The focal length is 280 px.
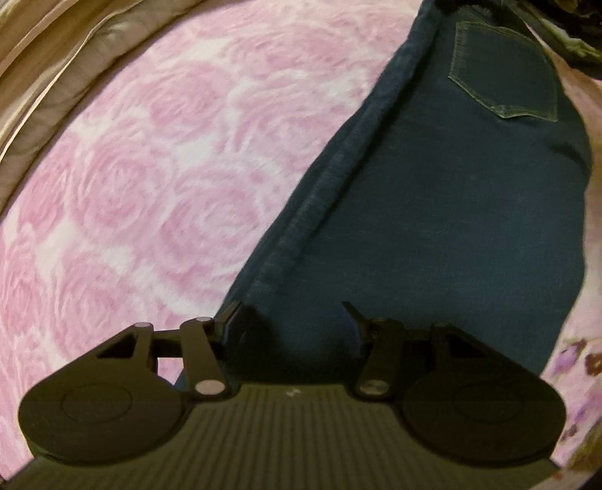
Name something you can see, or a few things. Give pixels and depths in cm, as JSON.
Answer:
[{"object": "dark jeans", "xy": [432, 225], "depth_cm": 16.6}, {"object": "pink rose-print blanket", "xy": [158, 181], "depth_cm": 21.3}]

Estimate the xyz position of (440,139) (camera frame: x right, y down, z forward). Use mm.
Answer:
(106, -79, 181)

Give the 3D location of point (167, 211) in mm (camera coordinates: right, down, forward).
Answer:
(-106, -26, 204)

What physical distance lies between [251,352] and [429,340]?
0.105 m

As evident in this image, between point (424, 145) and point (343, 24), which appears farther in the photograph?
point (343, 24)

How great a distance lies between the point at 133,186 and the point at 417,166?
235 mm

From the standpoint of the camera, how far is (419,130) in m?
0.186

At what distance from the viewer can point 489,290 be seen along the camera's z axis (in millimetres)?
148

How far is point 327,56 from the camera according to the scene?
237 mm

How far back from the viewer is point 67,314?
18.8cm

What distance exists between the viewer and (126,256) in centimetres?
19.7

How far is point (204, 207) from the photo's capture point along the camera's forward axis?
202 mm

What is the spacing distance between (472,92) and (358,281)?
0.209 metres

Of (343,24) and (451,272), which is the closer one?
(451,272)

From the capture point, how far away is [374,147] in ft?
0.611

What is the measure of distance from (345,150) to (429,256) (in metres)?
0.092

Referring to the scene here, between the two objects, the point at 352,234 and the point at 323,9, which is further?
the point at 323,9

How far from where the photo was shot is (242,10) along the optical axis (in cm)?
27.8
